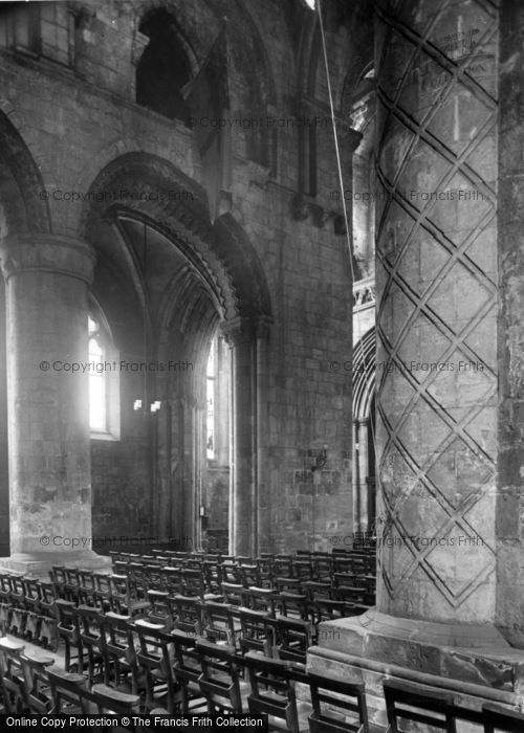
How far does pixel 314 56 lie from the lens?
1758 cm

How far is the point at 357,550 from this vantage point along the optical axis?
558 inches

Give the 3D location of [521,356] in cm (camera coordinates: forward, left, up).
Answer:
(461, -159, 6)

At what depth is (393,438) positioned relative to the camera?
5.01 meters

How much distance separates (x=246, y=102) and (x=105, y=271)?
8262mm

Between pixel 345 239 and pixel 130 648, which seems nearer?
pixel 130 648

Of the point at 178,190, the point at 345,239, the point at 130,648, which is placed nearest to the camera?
the point at 130,648

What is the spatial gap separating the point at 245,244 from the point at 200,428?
9.52 metres

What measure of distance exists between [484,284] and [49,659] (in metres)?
3.55

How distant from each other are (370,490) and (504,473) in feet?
78.8

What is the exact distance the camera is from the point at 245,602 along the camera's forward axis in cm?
802

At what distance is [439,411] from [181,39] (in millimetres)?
13607

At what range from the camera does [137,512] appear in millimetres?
23031

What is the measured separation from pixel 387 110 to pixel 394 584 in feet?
10.5

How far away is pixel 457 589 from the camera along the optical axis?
15.2 ft

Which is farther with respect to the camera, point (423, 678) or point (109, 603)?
point (109, 603)

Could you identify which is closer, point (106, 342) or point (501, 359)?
point (501, 359)

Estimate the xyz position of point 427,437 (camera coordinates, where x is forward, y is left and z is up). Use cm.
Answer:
(480, -105, -45)

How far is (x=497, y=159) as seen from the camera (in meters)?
4.76

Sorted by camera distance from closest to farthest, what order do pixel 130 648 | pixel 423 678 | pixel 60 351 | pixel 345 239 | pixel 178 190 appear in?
pixel 423 678, pixel 130 648, pixel 60 351, pixel 178 190, pixel 345 239

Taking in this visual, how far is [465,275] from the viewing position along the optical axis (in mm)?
4742

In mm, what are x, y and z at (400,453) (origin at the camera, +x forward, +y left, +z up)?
(4938, -910, -574)

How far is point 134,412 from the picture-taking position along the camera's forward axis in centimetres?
2352
